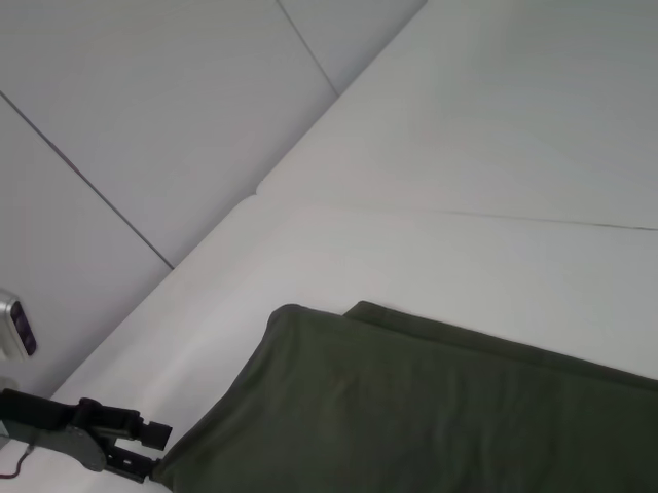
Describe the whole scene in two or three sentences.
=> A dark green, folded-looking fabric covers the lower part of a white surface. A black gripper reaches in from the lower left, close to the fabric's edge. Behind the surface are pale grey panels separated by thin dark seams.
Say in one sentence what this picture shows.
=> A dark green piece of fabric lies on a white surface, with a black gripper at its lower left edge.
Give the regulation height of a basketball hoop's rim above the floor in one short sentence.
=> A regulation basketball rim is 10 feet, or about 3.05 metres, above the floor.
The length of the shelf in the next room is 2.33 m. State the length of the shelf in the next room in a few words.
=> 2.33 m
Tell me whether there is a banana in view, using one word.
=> No
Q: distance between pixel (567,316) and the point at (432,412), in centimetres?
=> About 10.9 centimetres
